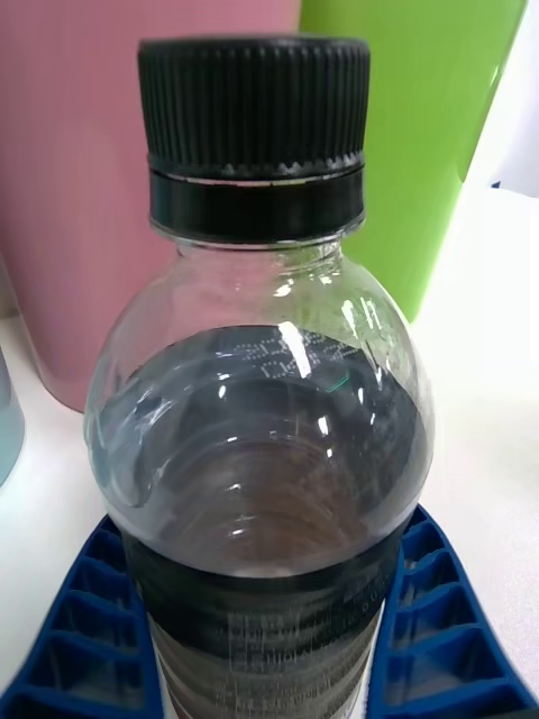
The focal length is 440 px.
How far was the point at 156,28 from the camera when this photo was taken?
14.4cm

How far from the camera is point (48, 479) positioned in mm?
218

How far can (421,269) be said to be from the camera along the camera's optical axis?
323 millimetres

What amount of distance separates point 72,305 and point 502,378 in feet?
0.92

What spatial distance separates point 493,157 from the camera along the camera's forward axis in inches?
27.06

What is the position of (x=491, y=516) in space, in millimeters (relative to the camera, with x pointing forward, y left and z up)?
(216, -110, -76)

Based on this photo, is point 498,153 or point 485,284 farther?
point 498,153

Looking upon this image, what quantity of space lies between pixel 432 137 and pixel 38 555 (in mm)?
297

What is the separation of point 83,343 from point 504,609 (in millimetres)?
223

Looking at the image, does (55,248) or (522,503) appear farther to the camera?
(522,503)

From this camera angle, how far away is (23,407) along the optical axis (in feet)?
0.84

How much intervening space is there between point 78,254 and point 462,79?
0.733 ft

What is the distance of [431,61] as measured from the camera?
0.23 meters

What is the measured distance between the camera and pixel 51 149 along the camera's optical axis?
0.16 meters

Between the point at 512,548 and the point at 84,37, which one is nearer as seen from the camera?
the point at 84,37

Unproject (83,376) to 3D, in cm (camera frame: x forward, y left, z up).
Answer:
(23.5, 9.8, -0.8)

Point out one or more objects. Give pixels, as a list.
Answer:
- PET bottle [265, 451]
- dark label band [265, 652]

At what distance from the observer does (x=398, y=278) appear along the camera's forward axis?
31.7 cm
